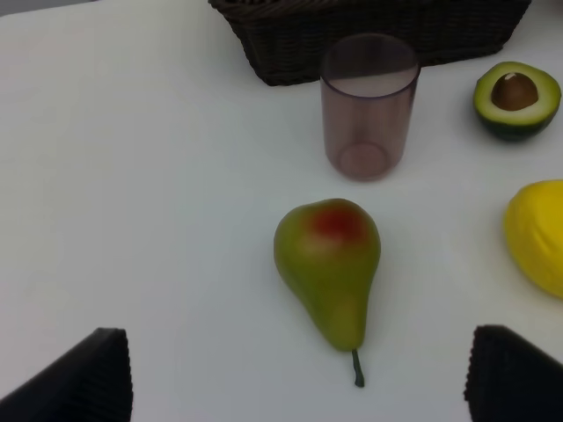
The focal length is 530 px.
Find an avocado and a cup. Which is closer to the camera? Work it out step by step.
Avocado: at (516, 98), depth ≈ 41.6 cm
Cup: at (369, 105), depth ≈ 35.4 cm
Compare the depths: 35.4 < 41.6
Answer: cup
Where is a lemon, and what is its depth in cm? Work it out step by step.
Position in the image: (538, 232)
Edges: (533, 184), (533, 282)
Span in the image = 282 − 184 = 98 px
Physical span ≈ 6.7 cm
Depth = focal length × physical span ÷ span in the image = 530 × 6.7 ÷ 98 = 36.2 cm
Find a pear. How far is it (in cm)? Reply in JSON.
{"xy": [327, 265], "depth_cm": 33.3}
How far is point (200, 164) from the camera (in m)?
0.45
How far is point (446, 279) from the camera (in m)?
0.38
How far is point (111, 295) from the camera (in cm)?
38.5
